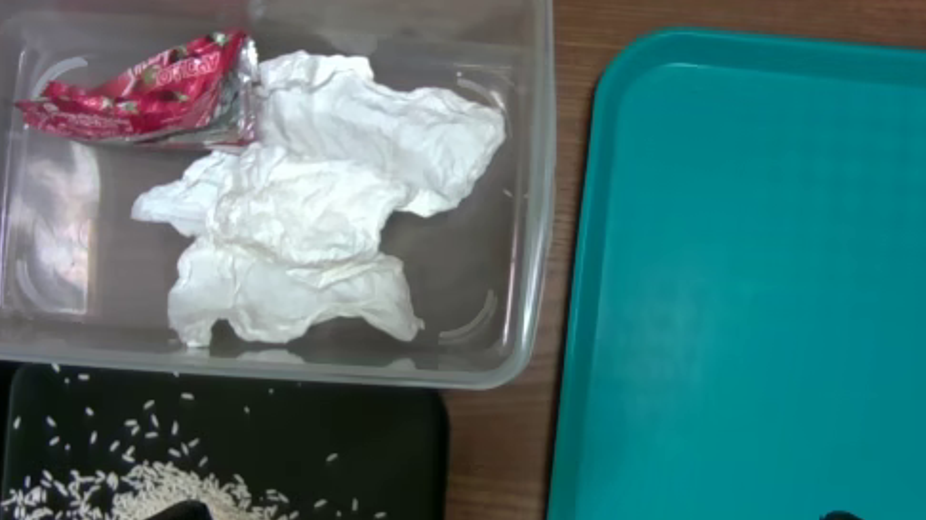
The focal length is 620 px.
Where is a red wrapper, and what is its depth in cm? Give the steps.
Position in the image: (174, 103)
Opposite edges: (19, 101), (249, 87)
Apparent span = sqrt((249 - 19)^2 + (101 - 87)^2) = 230 px
Real span: about 12.6 cm
Distance = focal length * real span / apparent span = 620 * 12.6 / 230 = 34.0 cm
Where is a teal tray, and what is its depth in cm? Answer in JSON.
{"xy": [770, 404], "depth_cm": 34.8}
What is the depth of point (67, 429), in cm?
34.7
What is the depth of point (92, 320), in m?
0.35
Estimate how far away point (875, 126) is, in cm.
35.2
